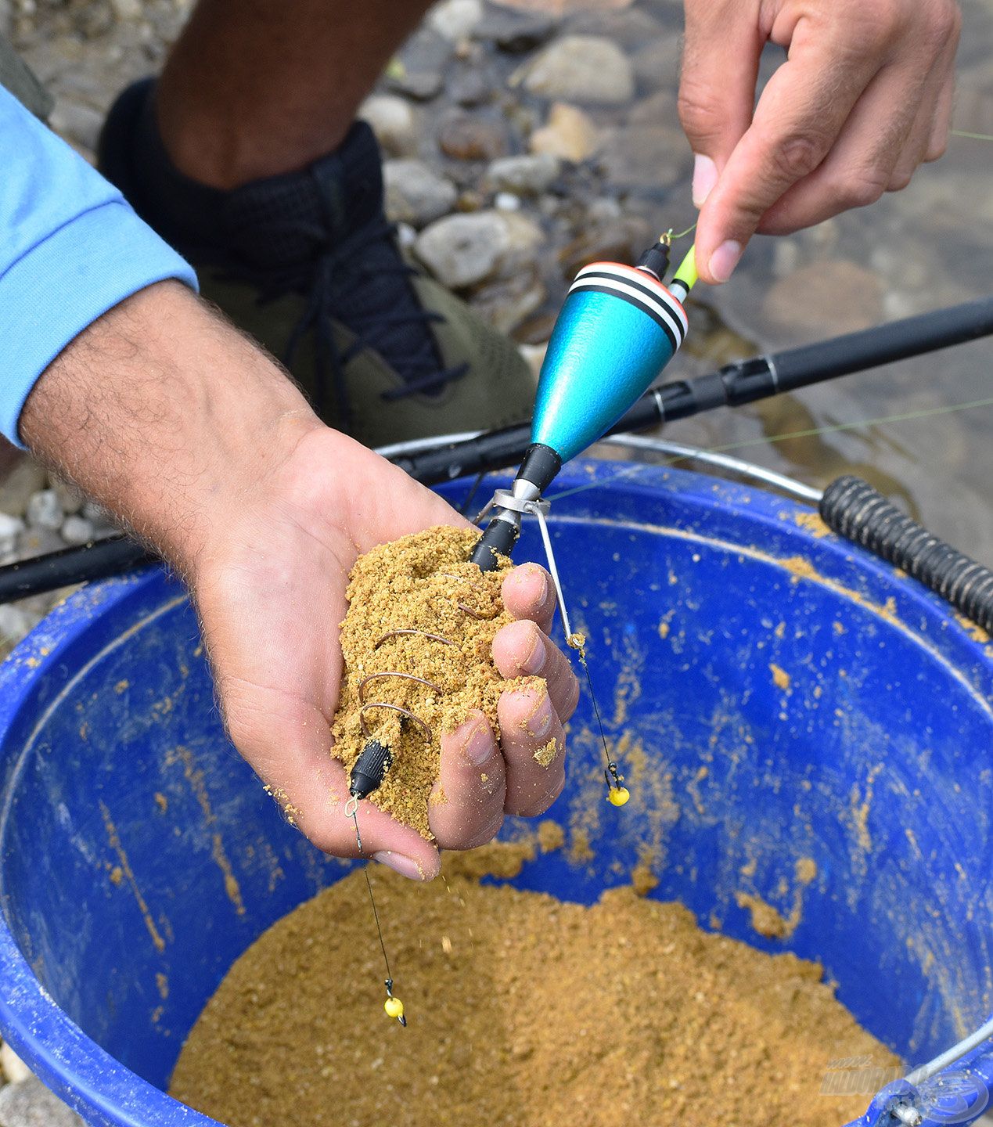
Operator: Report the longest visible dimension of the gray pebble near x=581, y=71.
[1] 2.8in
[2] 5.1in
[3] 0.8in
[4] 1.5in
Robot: [1]
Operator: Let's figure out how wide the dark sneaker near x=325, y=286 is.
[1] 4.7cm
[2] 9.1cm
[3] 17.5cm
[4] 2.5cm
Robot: [2]
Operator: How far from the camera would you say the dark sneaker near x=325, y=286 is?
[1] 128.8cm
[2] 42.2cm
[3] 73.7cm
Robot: [3]
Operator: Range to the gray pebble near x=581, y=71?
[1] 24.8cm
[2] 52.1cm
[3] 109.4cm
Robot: [3]
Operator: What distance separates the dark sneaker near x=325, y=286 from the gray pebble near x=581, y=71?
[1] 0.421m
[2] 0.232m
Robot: [1]
